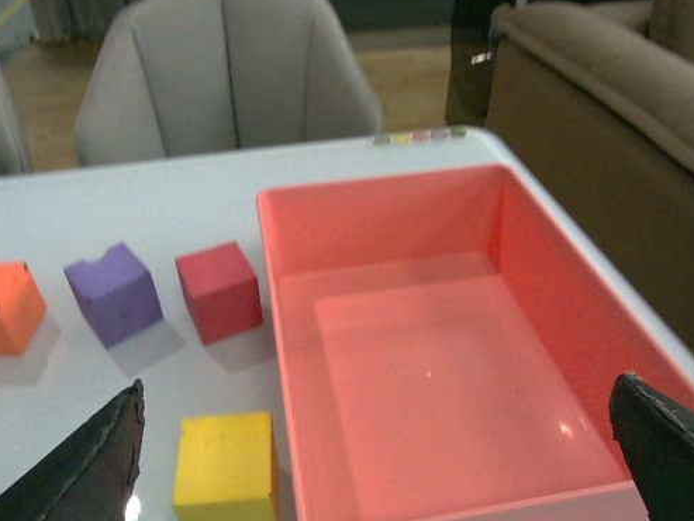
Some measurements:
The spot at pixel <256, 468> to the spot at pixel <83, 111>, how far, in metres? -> It's about 0.701 m.
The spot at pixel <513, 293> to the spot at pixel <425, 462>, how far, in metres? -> It's about 0.211 m.
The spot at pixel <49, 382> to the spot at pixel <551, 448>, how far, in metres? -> It's about 0.418 m.
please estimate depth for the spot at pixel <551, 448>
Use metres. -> Maybe 0.433 m.
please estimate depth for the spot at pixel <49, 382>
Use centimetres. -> 47.2 cm.
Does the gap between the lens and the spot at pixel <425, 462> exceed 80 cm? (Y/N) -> N.
